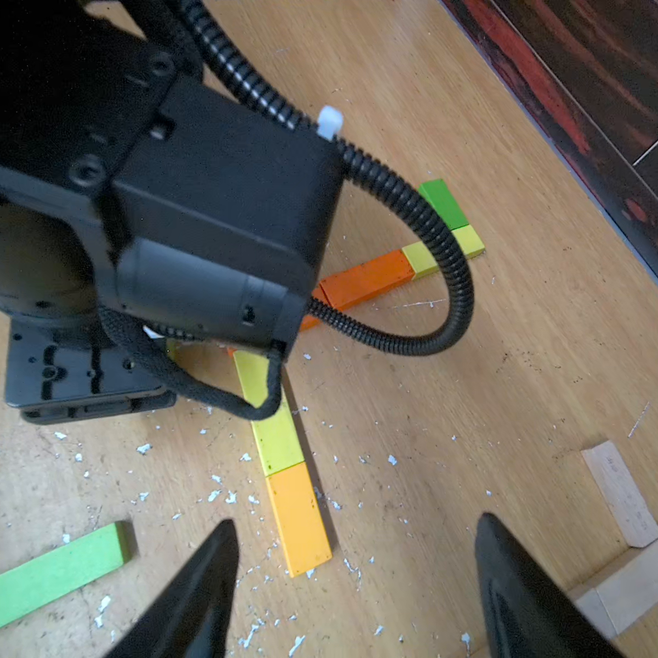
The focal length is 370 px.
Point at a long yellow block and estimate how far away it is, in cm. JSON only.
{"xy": [274, 430], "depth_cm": 26.6}
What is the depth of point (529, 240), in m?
0.419
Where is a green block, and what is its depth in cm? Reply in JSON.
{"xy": [59, 572], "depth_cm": 21.3}
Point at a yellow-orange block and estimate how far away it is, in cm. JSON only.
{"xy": [300, 526], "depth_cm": 24.6}
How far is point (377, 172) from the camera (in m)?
0.103
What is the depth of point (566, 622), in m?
0.063
